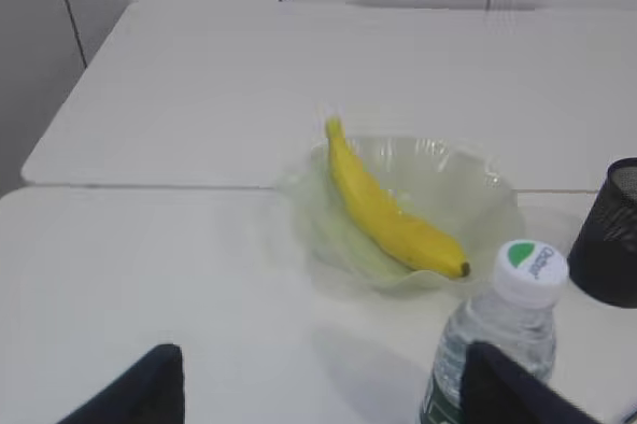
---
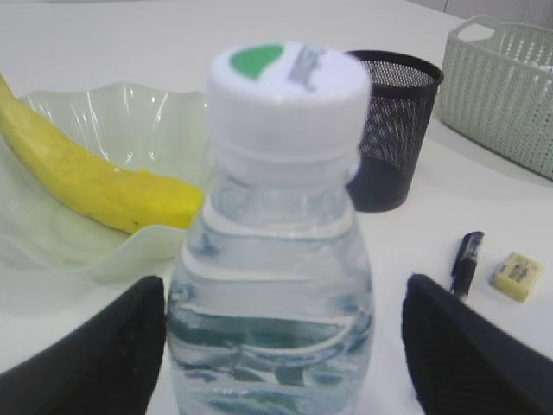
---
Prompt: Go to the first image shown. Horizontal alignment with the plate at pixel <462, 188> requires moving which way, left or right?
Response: Right

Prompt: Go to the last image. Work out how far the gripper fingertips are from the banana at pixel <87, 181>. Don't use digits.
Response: Twenty-two centimetres

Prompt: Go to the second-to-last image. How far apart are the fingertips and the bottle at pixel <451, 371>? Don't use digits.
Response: Nineteen centimetres

